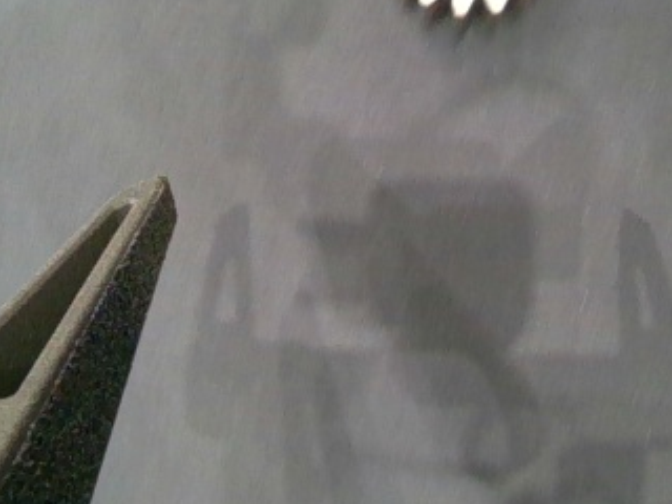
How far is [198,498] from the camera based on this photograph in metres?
0.192

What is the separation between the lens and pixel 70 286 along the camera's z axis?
98mm

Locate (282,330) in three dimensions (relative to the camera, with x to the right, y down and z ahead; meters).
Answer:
(-0.014, 0.021, 0.187)

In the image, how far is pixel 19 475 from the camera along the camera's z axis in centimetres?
7.4

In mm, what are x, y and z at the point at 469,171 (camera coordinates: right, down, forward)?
(36, -22, 181)

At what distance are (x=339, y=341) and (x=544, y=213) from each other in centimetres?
6.6

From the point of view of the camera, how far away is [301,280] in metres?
0.186

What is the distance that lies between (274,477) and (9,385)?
11.6cm

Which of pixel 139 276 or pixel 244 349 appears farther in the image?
pixel 244 349

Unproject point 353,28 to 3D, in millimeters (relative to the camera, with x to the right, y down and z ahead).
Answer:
(5, -60, 181)

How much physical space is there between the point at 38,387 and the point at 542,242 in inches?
5.36

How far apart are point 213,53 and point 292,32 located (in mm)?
22

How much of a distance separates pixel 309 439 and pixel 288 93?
94 millimetres

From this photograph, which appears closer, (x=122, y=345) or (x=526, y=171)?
(x=122, y=345)

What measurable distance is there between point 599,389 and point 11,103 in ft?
0.582

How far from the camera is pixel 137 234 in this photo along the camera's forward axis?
0.108 m

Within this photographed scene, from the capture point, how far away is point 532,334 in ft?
0.599

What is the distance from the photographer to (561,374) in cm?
18.3

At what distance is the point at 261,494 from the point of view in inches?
7.49

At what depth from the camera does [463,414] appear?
0.607ft

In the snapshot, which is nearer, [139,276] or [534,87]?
[139,276]
